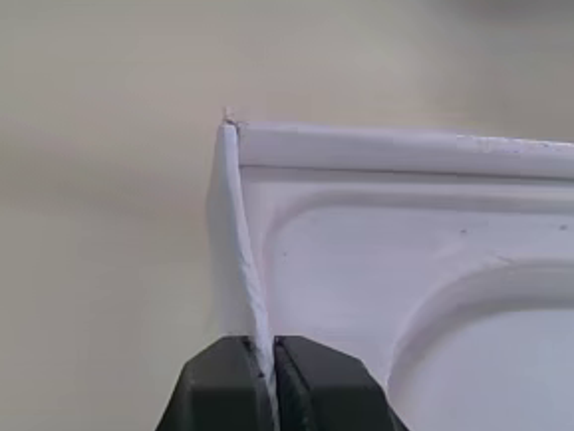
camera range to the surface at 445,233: 12.4 centimetres
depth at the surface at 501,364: 12.0 centimetres
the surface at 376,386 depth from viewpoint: 7.9 centimetres
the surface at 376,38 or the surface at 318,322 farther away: The surface at 376,38
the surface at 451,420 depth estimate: 11.2 centimetres
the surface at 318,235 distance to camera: 11.9 centimetres
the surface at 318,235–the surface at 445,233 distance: 2.0 centimetres
